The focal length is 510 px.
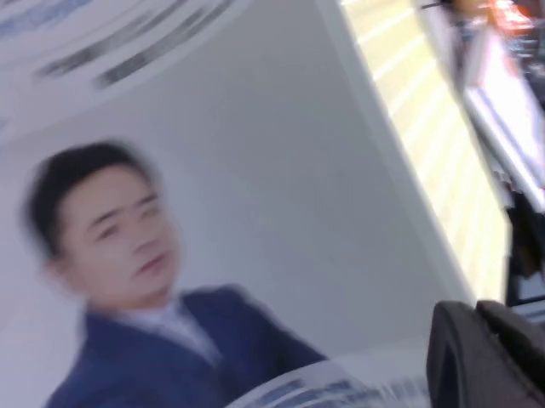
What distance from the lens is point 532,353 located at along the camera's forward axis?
0.088 meters

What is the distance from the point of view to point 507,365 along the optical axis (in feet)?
0.272

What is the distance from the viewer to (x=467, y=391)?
3.00 inches

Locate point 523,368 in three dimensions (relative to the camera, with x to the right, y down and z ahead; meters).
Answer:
(0.042, 0.026, 0.087)

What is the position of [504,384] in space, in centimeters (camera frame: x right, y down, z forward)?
(3.5, 2.6, 7.7)

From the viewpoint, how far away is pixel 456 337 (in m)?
0.093

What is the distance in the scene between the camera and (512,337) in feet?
0.306

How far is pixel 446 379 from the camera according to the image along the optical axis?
0.325 ft

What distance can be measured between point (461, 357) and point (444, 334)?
0.015 metres

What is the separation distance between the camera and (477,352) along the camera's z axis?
0.087 meters

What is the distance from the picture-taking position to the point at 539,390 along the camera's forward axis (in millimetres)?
79

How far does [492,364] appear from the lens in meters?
0.083

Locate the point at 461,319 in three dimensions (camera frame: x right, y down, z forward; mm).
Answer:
(37, 21, 100)
